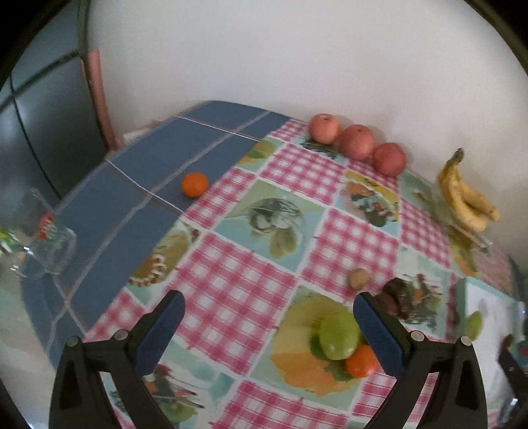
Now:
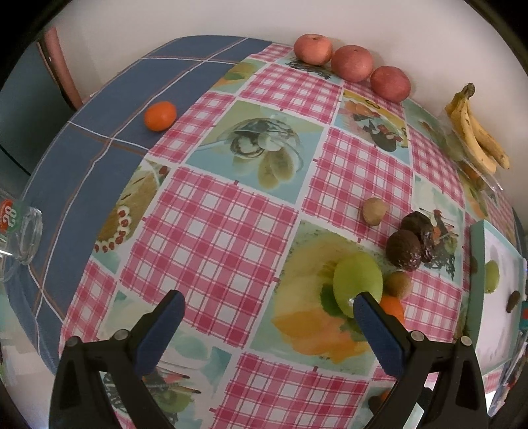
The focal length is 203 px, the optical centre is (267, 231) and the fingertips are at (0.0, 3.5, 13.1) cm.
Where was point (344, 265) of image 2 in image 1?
[329, 319]
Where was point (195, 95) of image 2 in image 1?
[223, 168]
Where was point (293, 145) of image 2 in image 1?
[298, 224]
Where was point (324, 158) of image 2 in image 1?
[322, 236]
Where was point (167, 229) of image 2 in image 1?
[194, 279]
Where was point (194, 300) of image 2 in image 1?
[210, 335]
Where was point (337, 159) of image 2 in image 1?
[332, 236]
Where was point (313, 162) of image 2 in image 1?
[313, 239]
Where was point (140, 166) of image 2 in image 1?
[176, 225]
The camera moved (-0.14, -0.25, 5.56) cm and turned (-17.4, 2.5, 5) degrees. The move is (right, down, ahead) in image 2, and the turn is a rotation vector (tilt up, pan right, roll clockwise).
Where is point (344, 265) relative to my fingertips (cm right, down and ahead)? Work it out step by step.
Same point in image 1: (329, 319)
Lens distortion: too large to triangulate
Depth ≈ 13.9 cm
Right of the camera ≈ 5.6 cm
Down from the camera ≈ 2.5 cm
From the fingertips = (right, down, depth) - fingertips = (5.6, 2.5, 13.9) - (0.0, 3.5, 13.1) = (5.6, -1.0, 0.8) cm
Would the fingertips close on that exact spot? no
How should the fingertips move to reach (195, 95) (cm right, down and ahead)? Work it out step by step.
Same point in image 1: (223, 168)
Lens distortion: too large to triangulate
Depth ≈ 21.8 cm
Right of the camera ≈ -9.7 cm
Down from the camera ≈ -18.6 cm
From the fingertips = (right, down, depth) - fingertips = (-9.7, -18.6, 21.8) - (0.0, 3.5, 13.1) = (-9.7, -22.1, 8.7) cm
Would the fingertips close on that exact spot? no
